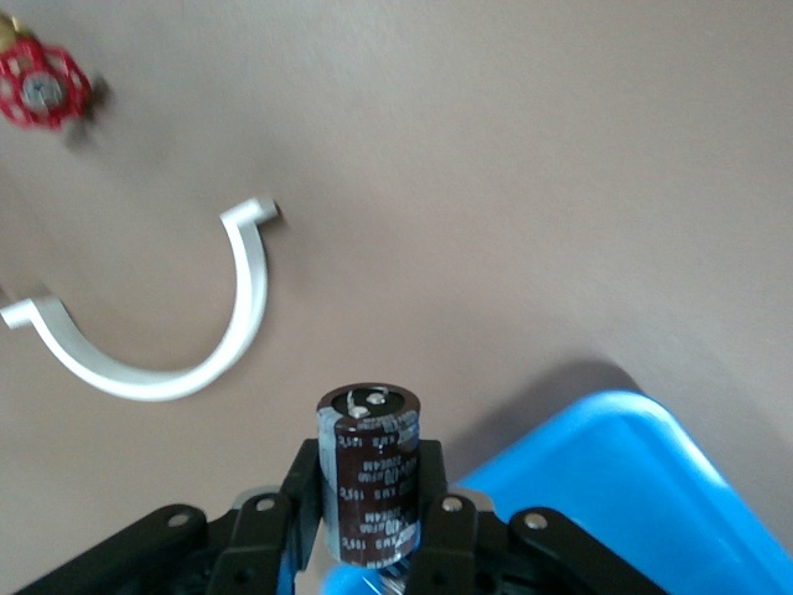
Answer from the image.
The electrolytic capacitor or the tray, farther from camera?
The tray.

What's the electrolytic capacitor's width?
Approx. 26mm.

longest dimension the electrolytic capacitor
Approx. 51mm.

